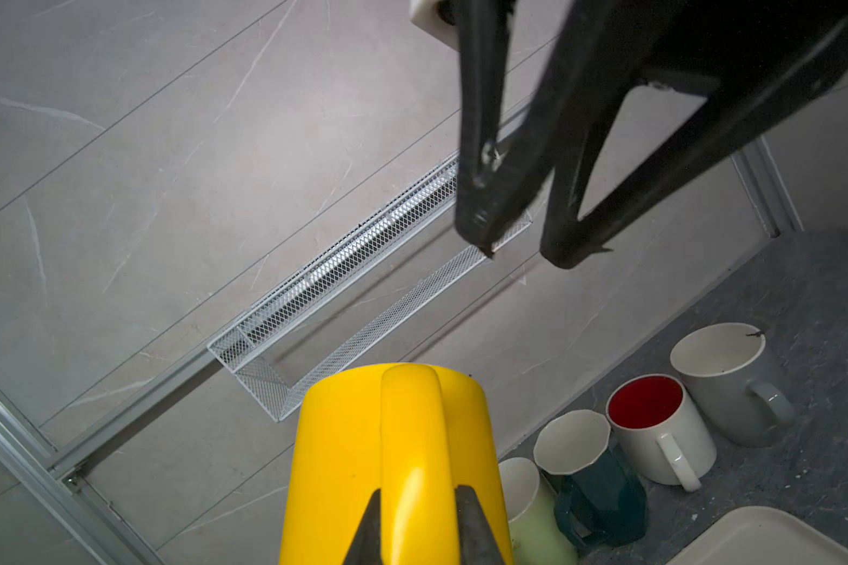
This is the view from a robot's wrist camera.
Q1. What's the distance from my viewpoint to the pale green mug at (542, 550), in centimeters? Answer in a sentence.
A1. The z-distance from the camera to the pale green mug at (542, 550) is 36.1 cm.

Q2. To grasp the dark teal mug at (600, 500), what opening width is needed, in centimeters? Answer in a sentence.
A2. The dark teal mug at (600, 500) is roughly 7.7 cm across.

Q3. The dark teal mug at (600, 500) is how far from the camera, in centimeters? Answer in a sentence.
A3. The depth of the dark teal mug at (600, 500) is 35.0 cm.

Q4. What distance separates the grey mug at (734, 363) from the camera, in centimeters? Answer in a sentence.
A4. The distance from the camera to the grey mug at (734, 363) is 37.1 cm.

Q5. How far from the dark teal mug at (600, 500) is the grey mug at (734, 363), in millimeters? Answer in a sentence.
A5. A straight line from the grey mug at (734, 363) to the dark teal mug at (600, 500) would be 191 mm long.

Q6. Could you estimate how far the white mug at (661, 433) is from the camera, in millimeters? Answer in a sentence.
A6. The camera is separated from the white mug at (661, 433) by 366 mm.

